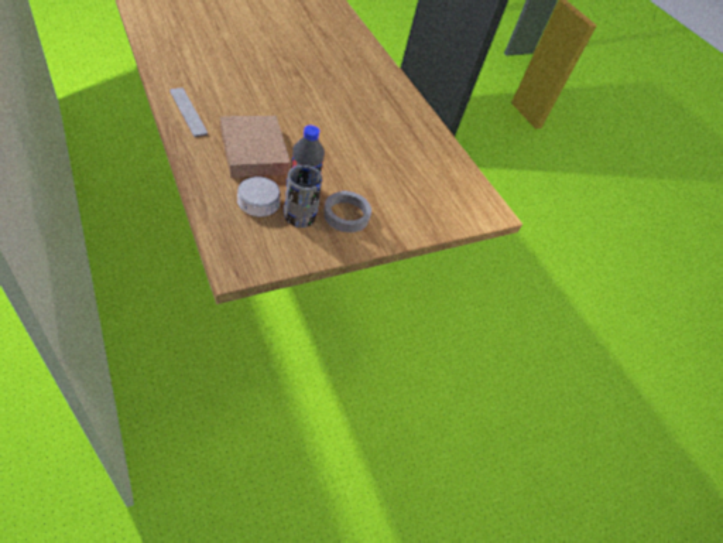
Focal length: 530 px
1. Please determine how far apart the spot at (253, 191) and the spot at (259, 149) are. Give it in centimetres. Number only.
13.2
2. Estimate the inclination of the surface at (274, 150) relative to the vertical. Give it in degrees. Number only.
90
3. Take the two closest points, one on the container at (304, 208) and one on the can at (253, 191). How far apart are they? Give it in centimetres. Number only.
1.4
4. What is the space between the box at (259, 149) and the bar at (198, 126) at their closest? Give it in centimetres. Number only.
3.1
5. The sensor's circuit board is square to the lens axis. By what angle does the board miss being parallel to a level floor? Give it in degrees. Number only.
40
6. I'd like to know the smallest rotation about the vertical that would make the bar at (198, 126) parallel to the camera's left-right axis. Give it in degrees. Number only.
61
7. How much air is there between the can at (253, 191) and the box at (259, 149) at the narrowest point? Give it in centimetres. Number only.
3.6
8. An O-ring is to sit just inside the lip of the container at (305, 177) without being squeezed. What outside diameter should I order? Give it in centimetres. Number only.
6.1
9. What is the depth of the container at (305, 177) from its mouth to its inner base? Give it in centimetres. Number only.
9.9
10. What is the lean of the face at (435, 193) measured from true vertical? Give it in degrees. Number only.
90
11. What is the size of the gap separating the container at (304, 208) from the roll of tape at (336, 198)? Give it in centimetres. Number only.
1.7
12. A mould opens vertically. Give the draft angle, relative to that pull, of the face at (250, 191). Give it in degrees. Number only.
89
